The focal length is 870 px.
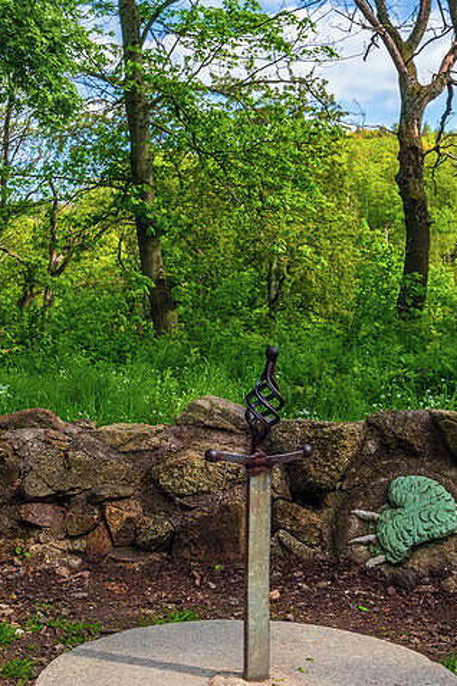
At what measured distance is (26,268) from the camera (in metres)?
14.2

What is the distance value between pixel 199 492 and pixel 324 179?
1250cm

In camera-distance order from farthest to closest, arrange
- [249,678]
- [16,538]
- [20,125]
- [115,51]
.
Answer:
1. [20,125]
2. [115,51]
3. [16,538]
4. [249,678]

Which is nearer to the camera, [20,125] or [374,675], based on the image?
[374,675]

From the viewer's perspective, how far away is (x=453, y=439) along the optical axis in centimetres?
551

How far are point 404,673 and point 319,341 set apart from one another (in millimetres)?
5943

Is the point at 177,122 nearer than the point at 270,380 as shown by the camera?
No

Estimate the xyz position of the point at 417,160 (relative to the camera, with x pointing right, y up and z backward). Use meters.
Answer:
(2.54, 2.43, -11.72)

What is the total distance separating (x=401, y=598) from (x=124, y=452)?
203cm

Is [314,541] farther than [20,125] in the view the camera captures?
No

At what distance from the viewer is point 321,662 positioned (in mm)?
2641

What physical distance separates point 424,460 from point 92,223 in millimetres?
6694

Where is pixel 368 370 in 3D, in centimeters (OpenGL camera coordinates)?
(111, -22, -680)

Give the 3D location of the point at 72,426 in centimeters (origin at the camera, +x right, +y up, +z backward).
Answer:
(-105, -57, -588)

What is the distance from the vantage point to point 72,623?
4609 millimetres

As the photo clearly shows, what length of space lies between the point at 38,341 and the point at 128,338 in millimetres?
1501

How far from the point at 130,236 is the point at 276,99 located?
328 centimetres

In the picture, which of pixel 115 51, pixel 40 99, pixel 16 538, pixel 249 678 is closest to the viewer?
pixel 249 678

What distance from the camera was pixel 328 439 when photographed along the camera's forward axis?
18.7 ft

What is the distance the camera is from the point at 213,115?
10.6 m

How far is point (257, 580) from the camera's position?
243cm

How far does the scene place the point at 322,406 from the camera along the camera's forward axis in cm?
635

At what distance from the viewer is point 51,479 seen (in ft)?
18.3
